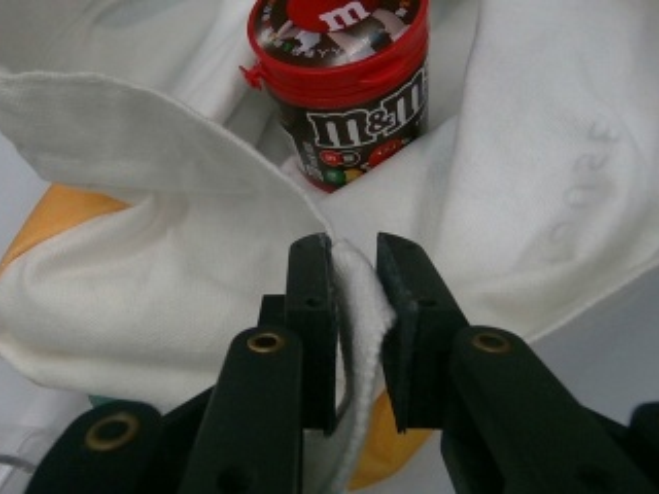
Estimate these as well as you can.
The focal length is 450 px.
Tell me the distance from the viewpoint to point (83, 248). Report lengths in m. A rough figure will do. Approx. 0.13 m.
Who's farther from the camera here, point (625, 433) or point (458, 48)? Point (458, 48).
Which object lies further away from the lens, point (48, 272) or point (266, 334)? Point (48, 272).
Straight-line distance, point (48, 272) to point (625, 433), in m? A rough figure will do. Approx. 0.14 m.
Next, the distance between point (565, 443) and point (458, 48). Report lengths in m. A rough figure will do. Approx. 0.22 m.
